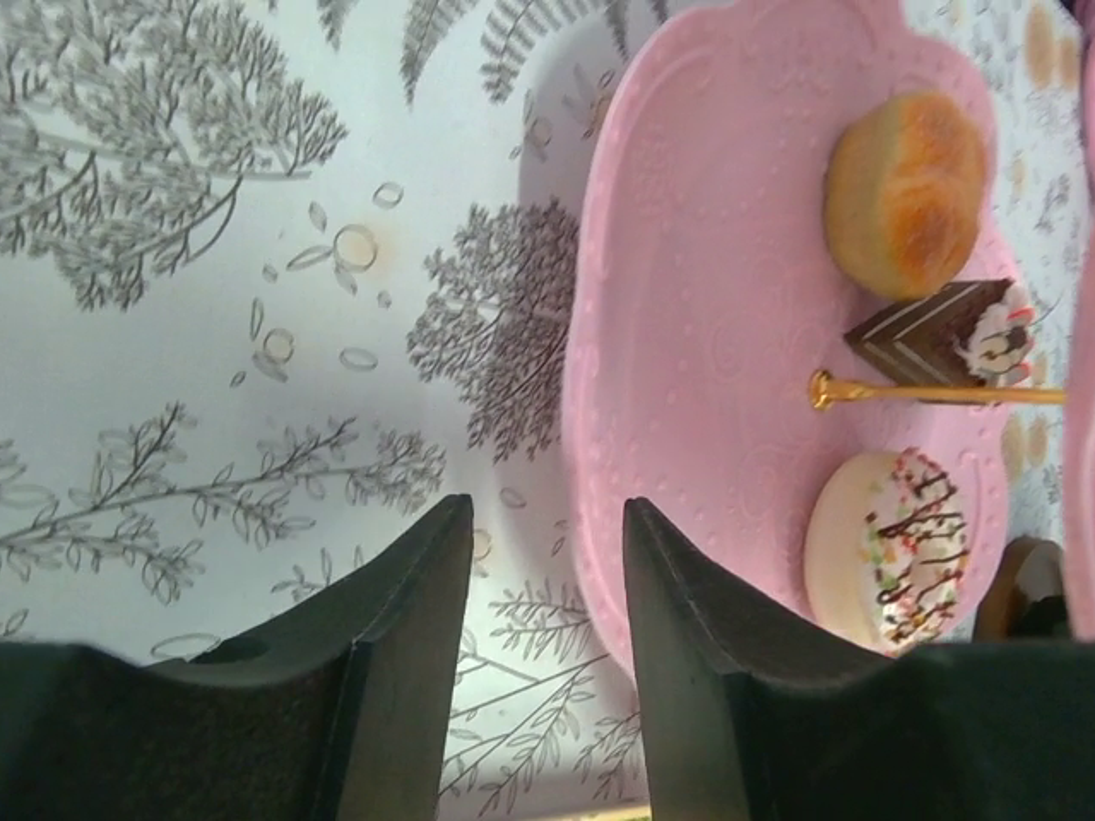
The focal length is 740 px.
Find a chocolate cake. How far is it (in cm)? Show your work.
Location: (952, 337)
Edges: (847, 332), (1030, 332)
Size in the image = 1030 - 847 = 183 px
Real size: about 6.5 cm
Depth = focal length * real size / size in the image = 740 * 6.5 / 183 = 26.3 cm
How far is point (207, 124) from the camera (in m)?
0.131
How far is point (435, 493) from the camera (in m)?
0.165
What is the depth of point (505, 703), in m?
0.181
